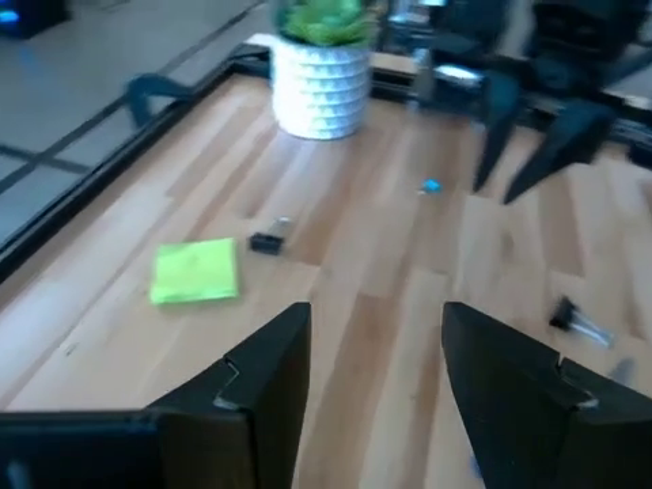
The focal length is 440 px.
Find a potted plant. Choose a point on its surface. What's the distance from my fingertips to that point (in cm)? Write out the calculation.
Where the fingertips would meet: pixel (385, 325), depth ~ 11.0 cm
Potted plant: pixel (322, 83), depth ~ 55.5 cm
Ahead = object depth - fingertip depth = 55.5 - 11.0 = 44.5 cm
Right of the fingertips ~ -3.8 cm
Down from the fingertips ~ -22.7 cm
Distance = sqrt(ahead**2 + right**2 + down**2) = sqrt(44.5**2 + (-3.8)**2 + (-22.7)**2) = 50.1 cm
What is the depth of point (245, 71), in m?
0.743
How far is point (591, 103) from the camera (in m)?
0.284
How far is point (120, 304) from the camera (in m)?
0.399
